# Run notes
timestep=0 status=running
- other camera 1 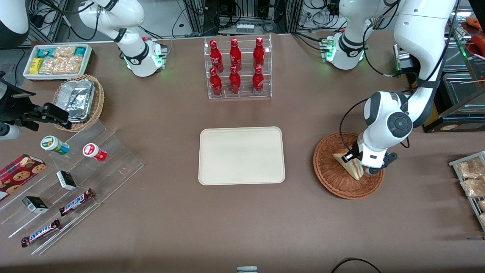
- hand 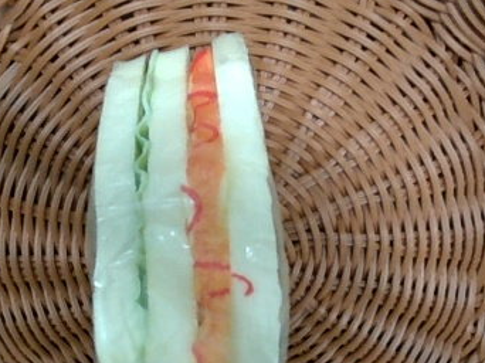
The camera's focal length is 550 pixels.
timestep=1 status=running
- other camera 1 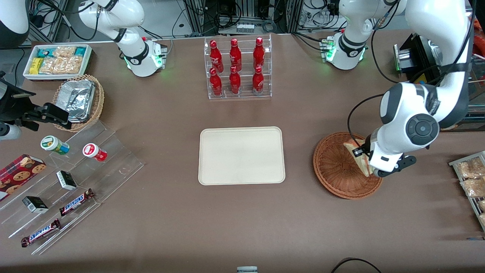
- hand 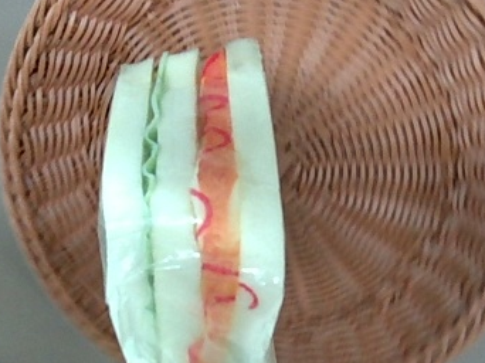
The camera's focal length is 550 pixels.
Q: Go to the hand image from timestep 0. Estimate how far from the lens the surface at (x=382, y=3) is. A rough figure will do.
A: about 200 mm
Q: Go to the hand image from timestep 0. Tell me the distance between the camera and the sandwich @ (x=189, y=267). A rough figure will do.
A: about 136 mm
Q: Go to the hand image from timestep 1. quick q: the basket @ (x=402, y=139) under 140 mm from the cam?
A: no
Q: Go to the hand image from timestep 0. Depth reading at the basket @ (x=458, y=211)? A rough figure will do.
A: about 211 mm
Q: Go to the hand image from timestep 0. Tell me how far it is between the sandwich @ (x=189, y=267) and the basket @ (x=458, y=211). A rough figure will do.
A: about 122 mm
